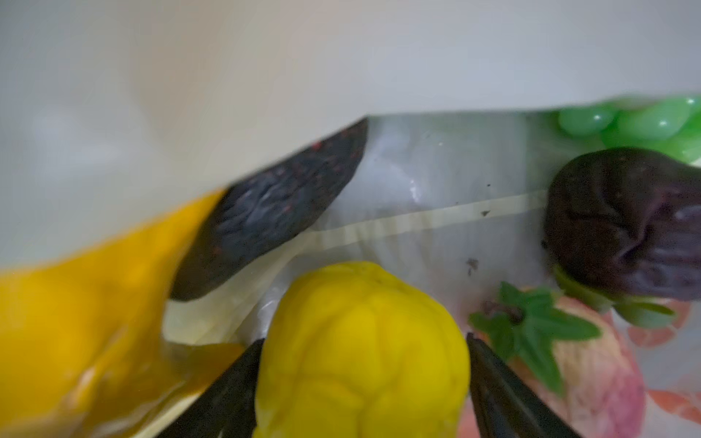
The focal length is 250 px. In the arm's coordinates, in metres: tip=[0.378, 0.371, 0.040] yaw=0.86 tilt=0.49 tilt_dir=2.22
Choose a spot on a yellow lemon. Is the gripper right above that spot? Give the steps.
Yellow lemon: pixel (366, 359)
Where the gripper would land: (358, 328)
Gap right in the picture ~ -0.002 m
Gap up in the picture ~ 0.013 m, after correcting for the viewing angle (in raw pixels, the point is below the landing spot)
Picture right, in the arm's axes = (cos(yaw), sin(yaw)) = (cos(0.86), sin(0.86)) = (0.652, 0.758)
Picture up, in the arm's axes = (-sin(yaw), cos(yaw)) = (-0.758, 0.652)
Move = gap right * picture right + gap up * picture up = -0.002 * (0.652, 0.758) + 0.013 * (-0.758, 0.652) = (-0.011, 0.007) m
Goal = tip + move = (0.378, 0.371) + (-0.011, 0.007) = (0.367, 0.378) m
Length of the move = sqrt((-0.011)**2 + 0.007**2) = 0.013 m
Lined up (within 0.02 m)? 0.013 < 0.02, so yes
